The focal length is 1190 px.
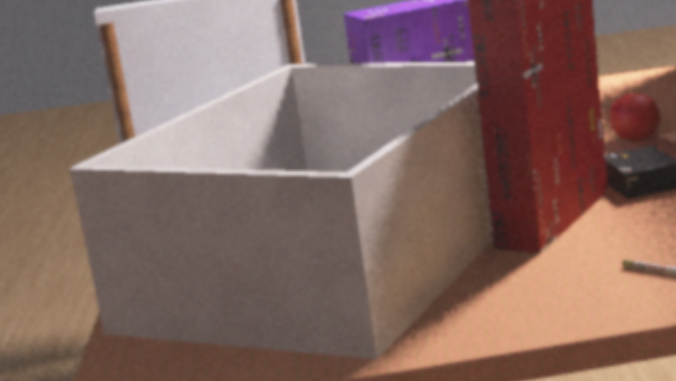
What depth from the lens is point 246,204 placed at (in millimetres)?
1077

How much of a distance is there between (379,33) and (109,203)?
440 mm

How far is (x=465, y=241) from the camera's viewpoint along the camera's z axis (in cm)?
123.1

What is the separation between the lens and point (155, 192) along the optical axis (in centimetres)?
112.2

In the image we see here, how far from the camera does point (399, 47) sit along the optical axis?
1.460m

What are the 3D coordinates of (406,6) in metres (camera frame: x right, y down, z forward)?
(0.084, -0.229, 1.480)

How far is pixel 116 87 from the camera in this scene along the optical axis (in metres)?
2.595

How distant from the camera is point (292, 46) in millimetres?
2655

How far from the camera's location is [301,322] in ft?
3.584

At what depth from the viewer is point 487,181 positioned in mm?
1245

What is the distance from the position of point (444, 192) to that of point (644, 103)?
470mm

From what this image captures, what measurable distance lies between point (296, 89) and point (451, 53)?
0.650 ft

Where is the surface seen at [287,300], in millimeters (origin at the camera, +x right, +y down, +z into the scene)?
(-44, 98, 1092)

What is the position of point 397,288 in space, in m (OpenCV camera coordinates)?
(0.054, 0.089, 1.097)

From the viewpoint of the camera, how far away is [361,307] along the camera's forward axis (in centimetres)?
105.5
